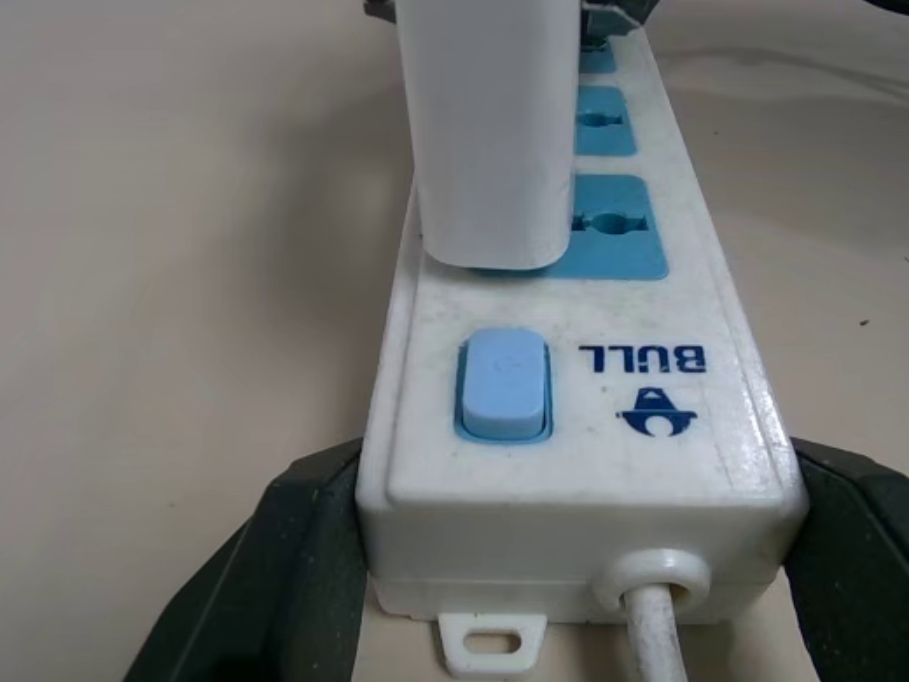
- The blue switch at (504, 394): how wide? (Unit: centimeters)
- Roughly 1.2 centimeters.
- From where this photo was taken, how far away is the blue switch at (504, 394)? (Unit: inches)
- Maybe 3.6 inches.
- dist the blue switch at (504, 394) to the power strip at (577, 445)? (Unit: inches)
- Somewhere around 0.5 inches.
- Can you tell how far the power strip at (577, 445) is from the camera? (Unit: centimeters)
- The depth is 8.9 centimeters.
